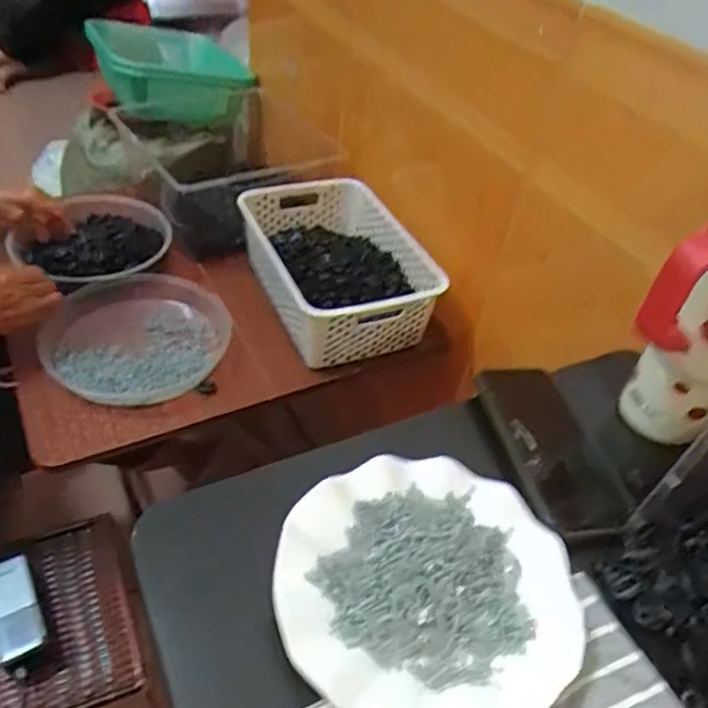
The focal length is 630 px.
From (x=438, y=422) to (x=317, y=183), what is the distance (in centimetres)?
60.2

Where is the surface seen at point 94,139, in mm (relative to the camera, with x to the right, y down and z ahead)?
(-644, -530, 1552)

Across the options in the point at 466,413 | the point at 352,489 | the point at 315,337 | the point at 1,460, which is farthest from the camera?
the point at 1,460

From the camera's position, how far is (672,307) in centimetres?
43.0

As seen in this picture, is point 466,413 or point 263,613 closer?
point 263,613

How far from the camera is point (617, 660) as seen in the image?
1.263 ft

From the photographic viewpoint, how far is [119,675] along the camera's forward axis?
0.756 metres

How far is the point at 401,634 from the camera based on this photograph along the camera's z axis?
0.377 metres

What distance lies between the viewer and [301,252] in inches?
36.46

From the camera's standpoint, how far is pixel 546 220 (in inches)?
31.00

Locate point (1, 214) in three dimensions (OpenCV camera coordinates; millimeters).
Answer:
(-545, -215, 967)

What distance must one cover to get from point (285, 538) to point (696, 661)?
0.871 feet

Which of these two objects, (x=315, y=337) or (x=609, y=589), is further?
(x=315, y=337)

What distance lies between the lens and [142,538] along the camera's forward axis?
42.6 centimetres

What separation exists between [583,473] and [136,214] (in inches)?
34.31

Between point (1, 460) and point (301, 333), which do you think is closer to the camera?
point (301, 333)

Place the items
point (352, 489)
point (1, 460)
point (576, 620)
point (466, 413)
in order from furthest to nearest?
1. point (1, 460)
2. point (466, 413)
3. point (352, 489)
4. point (576, 620)

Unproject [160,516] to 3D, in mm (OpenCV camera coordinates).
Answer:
(-132, 111, 429)

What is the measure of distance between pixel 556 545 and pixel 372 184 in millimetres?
763

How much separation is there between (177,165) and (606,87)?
3.394ft

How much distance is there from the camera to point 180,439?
106.6cm

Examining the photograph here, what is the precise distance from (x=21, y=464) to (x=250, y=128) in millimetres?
856

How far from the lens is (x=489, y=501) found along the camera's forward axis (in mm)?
446
